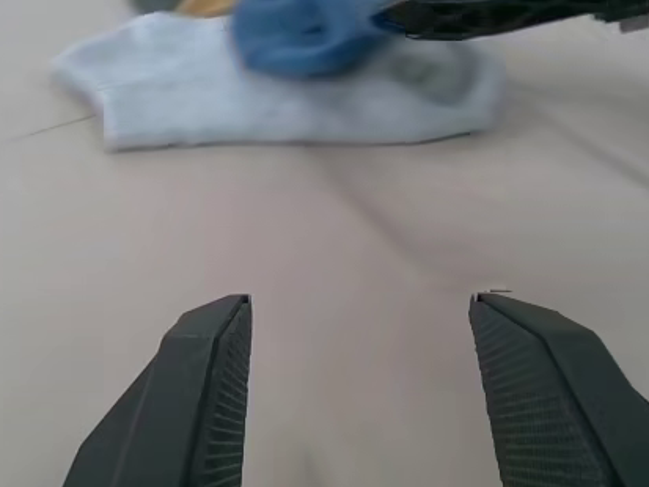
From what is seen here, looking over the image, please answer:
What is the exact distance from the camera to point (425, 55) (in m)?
0.268

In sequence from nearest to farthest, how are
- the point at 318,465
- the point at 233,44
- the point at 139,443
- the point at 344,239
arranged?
the point at 139,443
the point at 318,465
the point at 344,239
the point at 233,44

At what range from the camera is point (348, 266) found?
18.5cm

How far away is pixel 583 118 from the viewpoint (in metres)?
0.252

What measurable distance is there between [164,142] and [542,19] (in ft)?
0.467

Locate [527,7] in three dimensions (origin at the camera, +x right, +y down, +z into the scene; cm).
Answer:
(6.8, -8.0, 21.4)

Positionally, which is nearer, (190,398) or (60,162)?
(190,398)

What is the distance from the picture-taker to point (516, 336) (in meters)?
0.082

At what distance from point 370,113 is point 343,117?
1.1 centimetres

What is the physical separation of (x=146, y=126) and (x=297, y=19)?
7.5cm

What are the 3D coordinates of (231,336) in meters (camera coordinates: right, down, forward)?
(-0.012, 0.013, 0.082)

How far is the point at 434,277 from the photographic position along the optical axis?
0.599 feet

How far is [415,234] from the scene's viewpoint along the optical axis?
198 mm

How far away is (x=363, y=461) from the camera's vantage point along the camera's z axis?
13.4 cm

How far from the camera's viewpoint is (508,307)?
90mm

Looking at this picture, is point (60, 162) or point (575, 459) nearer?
point (575, 459)

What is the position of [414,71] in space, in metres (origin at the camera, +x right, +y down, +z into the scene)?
(0.037, -0.072, 0.263)

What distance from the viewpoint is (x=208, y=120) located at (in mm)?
239

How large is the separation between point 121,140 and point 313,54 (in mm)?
82

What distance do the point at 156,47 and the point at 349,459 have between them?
0.726 ft

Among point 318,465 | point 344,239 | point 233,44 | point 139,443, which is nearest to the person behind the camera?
point 139,443

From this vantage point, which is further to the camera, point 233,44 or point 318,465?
point 233,44

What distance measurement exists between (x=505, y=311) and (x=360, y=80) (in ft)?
0.612
